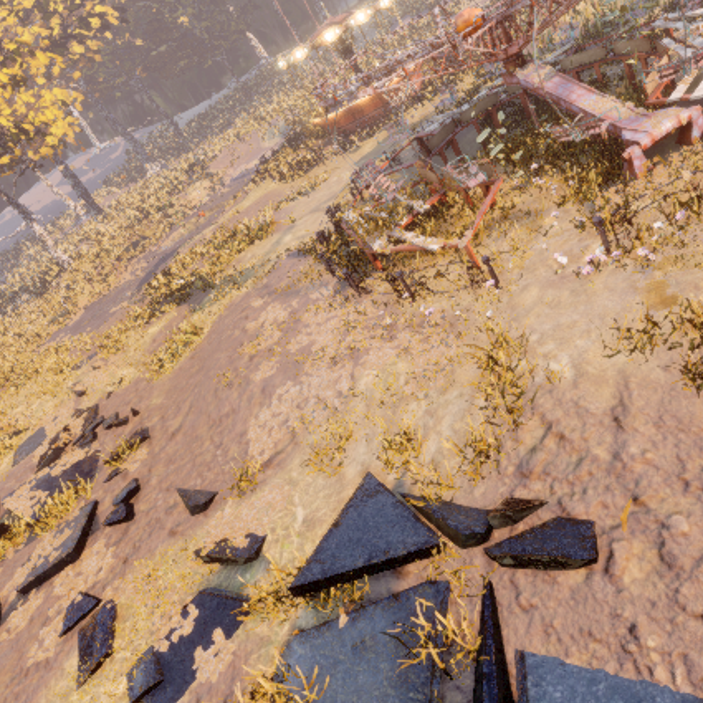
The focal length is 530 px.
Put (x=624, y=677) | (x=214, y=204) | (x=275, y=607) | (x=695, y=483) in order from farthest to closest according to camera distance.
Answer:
(x=214, y=204), (x=275, y=607), (x=695, y=483), (x=624, y=677)

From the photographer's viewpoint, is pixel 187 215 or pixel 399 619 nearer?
pixel 399 619

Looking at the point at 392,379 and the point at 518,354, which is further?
the point at 392,379

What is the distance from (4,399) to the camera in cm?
2154

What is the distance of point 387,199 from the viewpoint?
12631 millimetres

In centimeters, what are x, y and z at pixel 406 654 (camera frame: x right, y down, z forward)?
(59, 307, 553)

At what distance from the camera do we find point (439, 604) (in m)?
5.58

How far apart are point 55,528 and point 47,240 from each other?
30.0 meters

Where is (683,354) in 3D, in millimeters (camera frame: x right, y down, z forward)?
(4308, 41, 6345)

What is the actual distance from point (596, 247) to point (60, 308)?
32611 mm

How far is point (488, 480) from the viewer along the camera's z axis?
682 cm

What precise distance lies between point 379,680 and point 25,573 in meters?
8.92

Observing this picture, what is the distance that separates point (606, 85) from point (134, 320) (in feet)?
61.4

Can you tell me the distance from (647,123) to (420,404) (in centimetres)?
733

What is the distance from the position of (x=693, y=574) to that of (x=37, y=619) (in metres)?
10.5

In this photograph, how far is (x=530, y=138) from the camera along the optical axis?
13.9 metres

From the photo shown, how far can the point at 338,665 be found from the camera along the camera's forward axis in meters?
6.00

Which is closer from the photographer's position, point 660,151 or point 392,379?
point 392,379

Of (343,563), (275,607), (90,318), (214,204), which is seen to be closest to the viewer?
(343,563)

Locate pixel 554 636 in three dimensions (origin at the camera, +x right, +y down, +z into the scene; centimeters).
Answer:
(198, 274, 503)

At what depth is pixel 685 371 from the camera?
19.5 ft

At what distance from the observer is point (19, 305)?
41.3 m

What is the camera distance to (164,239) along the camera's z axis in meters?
37.9
